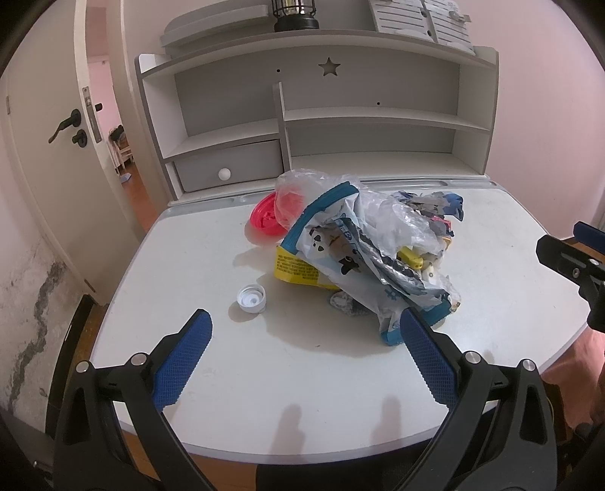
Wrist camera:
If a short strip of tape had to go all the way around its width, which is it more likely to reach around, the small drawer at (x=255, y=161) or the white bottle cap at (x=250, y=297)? the white bottle cap
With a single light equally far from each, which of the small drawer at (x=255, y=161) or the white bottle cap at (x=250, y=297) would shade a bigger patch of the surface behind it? the small drawer
